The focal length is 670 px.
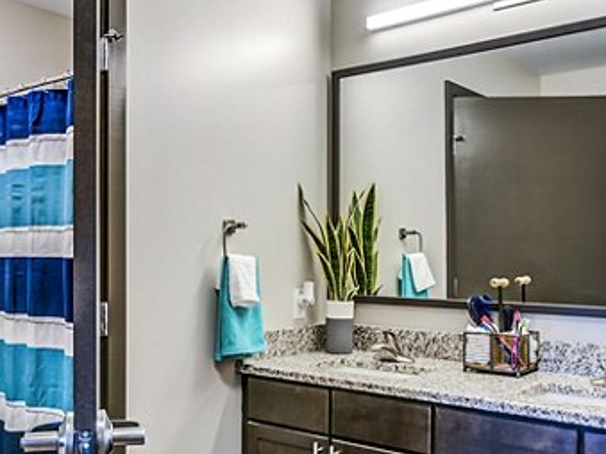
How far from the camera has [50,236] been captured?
229cm

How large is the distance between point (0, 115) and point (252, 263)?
1.16m

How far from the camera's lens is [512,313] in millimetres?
2424

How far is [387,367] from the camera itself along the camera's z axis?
98.4 inches

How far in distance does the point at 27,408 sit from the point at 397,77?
1.94m

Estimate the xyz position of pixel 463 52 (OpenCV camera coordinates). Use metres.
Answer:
(0.61, -0.66, 2.61)

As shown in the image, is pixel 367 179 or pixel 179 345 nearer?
pixel 179 345

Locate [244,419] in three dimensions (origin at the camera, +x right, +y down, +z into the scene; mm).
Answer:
(-220, 711, 2447)

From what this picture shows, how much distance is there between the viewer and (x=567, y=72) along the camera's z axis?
2434 mm

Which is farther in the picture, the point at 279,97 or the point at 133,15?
the point at 279,97

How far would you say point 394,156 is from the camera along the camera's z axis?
281cm

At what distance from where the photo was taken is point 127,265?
6.72ft

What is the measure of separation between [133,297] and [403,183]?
1250 millimetres

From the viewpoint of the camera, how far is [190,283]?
2.26m

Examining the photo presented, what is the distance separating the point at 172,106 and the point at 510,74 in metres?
1.25

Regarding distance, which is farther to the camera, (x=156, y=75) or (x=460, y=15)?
(x=460, y=15)

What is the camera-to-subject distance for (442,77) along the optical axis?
269 cm

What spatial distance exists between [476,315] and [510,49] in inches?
38.5

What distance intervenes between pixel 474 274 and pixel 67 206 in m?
1.52

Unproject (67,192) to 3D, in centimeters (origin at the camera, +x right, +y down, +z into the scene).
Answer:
(-81, -12, 223)

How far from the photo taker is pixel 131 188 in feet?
6.79
